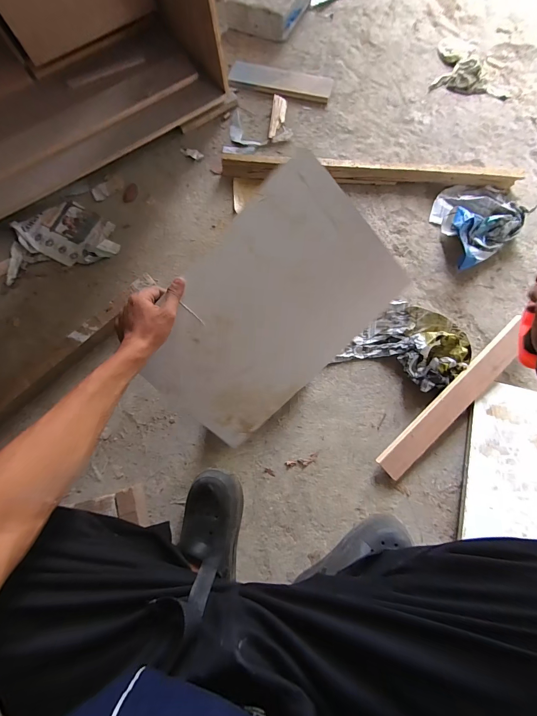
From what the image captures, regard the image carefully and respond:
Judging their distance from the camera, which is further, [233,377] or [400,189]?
[400,189]

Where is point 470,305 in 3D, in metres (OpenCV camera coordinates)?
(0.496, -0.128, 0.725)

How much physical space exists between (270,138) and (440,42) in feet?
2.093

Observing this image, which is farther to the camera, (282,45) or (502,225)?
(282,45)

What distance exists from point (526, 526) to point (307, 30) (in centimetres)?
155.2

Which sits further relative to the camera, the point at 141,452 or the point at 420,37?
the point at 420,37

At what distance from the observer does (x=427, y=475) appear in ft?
2.122

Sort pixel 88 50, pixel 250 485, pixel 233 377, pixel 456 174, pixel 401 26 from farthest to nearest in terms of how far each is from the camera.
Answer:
1. pixel 401 26
2. pixel 88 50
3. pixel 456 174
4. pixel 250 485
5. pixel 233 377

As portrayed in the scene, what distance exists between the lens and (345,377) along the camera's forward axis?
2.301ft

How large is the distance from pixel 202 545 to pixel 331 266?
0.546 m

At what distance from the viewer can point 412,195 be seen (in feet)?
2.683

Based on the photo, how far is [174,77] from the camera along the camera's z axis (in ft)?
2.859

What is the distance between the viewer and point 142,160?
34.17 inches

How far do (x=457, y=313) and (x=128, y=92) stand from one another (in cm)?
110.0

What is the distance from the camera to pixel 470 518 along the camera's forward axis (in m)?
0.587

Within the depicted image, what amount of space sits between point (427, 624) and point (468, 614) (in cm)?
4.0

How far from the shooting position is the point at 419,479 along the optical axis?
25.40 inches

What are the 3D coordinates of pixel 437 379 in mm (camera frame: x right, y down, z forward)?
(373, 47, 653)

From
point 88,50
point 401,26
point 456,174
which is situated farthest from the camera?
point 401,26

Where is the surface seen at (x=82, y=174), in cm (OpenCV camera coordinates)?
(-53.4, -52.6, 85.0)

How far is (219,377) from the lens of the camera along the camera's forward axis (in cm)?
50.2

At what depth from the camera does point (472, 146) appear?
837 millimetres

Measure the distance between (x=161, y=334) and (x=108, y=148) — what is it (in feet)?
2.538
